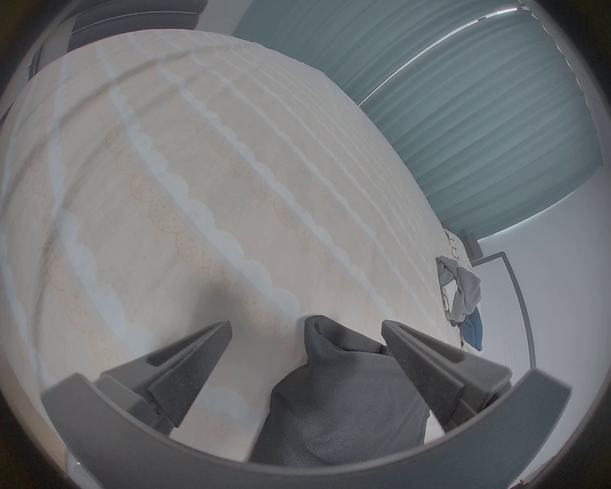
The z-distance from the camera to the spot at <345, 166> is 27 centimetres.
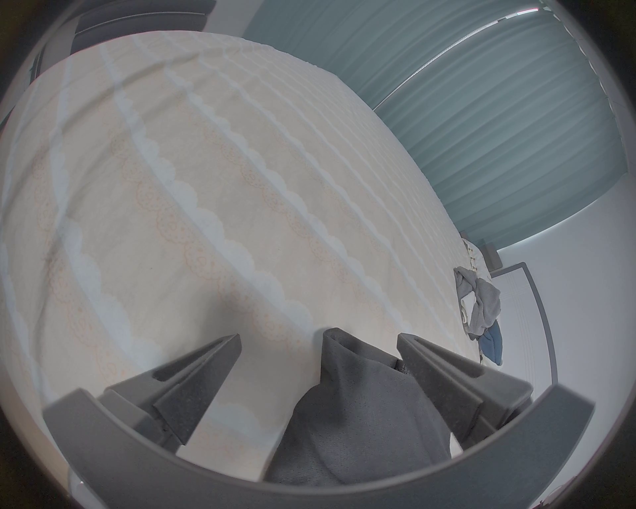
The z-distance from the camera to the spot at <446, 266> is 43 centimetres.
